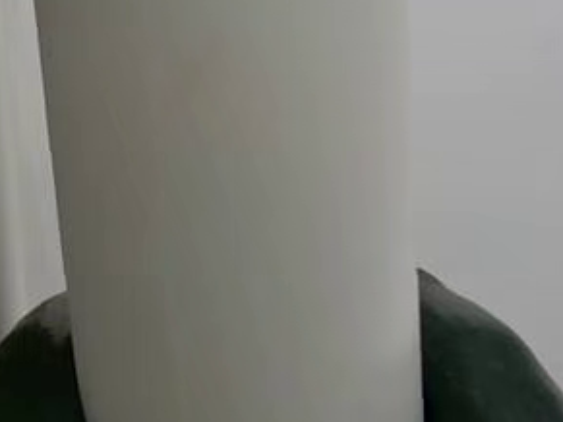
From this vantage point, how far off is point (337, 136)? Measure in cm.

6.3 centimeters

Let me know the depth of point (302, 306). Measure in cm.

6.3 centimeters

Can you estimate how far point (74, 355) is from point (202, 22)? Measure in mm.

31 millimeters

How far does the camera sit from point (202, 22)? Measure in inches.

2.4 inches

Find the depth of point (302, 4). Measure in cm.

6.2 centimeters

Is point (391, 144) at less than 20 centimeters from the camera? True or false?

True

